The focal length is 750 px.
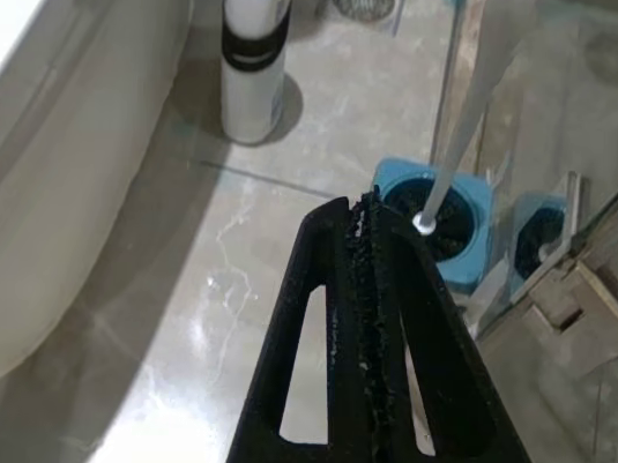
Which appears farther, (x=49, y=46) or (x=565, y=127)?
(x=565, y=127)

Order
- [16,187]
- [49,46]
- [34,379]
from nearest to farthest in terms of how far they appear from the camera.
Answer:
[49,46]
[16,187]
[34,379]

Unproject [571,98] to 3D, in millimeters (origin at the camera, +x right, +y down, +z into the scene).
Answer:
(290, -148, 844)

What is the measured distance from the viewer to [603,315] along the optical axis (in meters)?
0.429

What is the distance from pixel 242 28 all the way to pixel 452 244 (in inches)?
10.62

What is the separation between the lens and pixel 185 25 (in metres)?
0.899

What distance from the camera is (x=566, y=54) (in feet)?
2.862

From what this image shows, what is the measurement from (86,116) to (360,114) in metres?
0.327

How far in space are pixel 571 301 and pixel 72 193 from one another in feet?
1.447

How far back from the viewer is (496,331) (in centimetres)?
54.5

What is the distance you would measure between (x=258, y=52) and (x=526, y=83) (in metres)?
0.321

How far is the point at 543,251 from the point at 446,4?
0.558 meters

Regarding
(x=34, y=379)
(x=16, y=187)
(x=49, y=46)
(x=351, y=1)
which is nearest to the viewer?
(x=49, y=46)

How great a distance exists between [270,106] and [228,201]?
11.0 cm

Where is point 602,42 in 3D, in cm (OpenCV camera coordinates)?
(34.1, -22.1, 88.8)

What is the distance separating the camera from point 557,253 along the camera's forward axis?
44.2 cm

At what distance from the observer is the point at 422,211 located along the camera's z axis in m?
0.612

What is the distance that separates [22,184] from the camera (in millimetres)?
541

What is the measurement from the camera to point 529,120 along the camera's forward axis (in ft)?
2.689

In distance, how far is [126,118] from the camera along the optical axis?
2.490ft

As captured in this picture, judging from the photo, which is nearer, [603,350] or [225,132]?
[603,350]

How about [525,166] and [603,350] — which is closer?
[603,350]

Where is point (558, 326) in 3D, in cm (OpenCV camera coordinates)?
(15.6, 6.0, 47.3)
